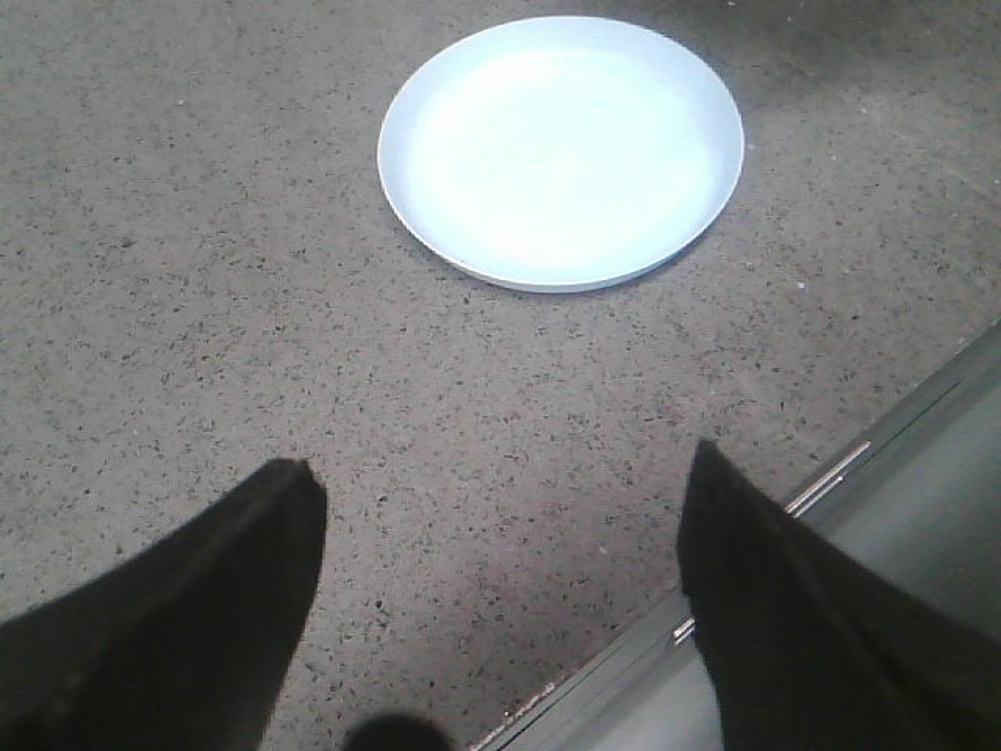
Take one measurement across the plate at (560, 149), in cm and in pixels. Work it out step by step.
Actual size ~ 18.2 cm
Edge pixels: (378, 172), (741, 136)
Size in pixels = sqrt((741 - 378)**2 + (172 - 136)**2) = 365 px
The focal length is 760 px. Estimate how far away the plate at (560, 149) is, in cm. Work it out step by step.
Depth = focal length * actual size / size in pixels = 760 * 18.2 / 365 = 37.9 cm
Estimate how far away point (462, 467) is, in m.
0.323
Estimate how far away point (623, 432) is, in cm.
32.6
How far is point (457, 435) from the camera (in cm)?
33.1
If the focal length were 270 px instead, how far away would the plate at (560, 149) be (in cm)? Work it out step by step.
Depth = focal length * actual size / size in pixels = 270 * 18.2 / 365 = 13.5 cm
